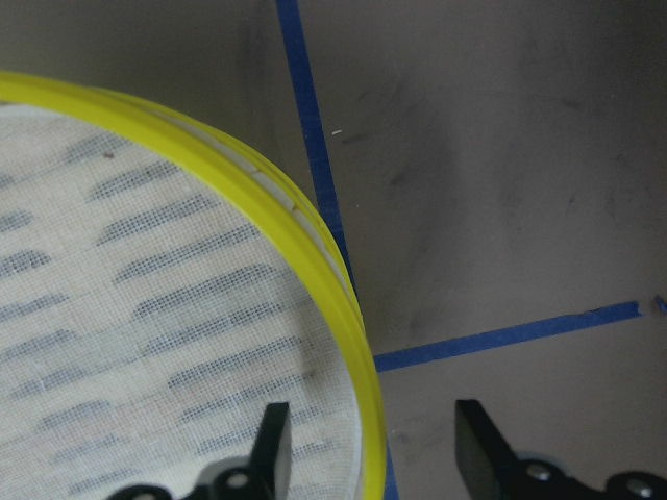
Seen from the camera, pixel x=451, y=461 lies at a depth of 276 mm.
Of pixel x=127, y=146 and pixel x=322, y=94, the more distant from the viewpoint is pixel x=322, y=94.
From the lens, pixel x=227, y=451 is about 165 mm away.
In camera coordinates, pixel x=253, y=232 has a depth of 157 mm.
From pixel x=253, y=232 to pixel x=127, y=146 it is 48 mm.
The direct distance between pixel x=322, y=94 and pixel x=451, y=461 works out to 215 mm.
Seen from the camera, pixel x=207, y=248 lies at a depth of 159 mm.
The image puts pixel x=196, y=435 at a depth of 163 mm.
